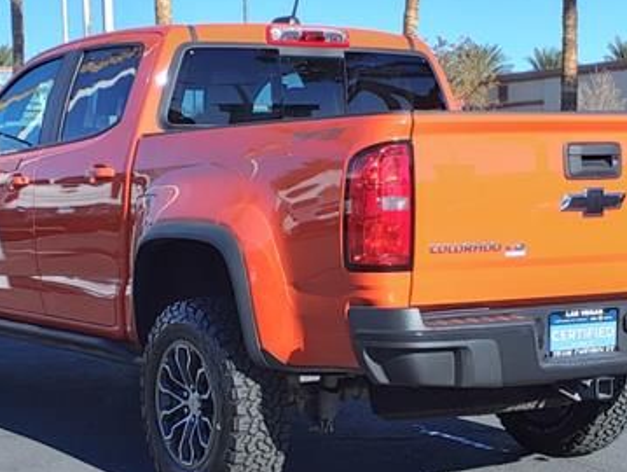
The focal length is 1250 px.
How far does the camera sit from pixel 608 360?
190 inches

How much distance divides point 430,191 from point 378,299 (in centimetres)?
43

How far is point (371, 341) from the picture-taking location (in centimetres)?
445

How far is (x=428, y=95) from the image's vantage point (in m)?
7.04

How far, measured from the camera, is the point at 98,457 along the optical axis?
6.50m

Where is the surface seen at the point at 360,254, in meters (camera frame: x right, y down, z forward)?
(0.17, 0.07, 4.47)

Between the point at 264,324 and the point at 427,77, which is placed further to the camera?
the point at 427,77

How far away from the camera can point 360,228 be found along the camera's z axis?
4.45m

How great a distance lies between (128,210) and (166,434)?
1047mm

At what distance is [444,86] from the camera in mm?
7094

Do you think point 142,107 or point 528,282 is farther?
point 142,107

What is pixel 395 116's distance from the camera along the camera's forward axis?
4441 mm

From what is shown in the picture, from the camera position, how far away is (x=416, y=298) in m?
4.47

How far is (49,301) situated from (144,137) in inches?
49.7

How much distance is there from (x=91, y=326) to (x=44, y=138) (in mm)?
1192

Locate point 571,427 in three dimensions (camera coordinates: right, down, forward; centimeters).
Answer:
(129, 95, 618)

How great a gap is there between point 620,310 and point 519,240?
60 cm

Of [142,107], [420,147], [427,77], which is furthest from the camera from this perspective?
[427,77]

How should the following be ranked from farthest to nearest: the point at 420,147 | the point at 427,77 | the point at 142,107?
the point at 427,77
the point at 142,107
the point at 420,147

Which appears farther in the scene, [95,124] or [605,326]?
[95,124]

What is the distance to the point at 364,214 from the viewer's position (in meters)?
4.44

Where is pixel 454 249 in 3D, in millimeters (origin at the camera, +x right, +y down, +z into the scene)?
(511, 47, 4511)

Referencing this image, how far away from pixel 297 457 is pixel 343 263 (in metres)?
2.17
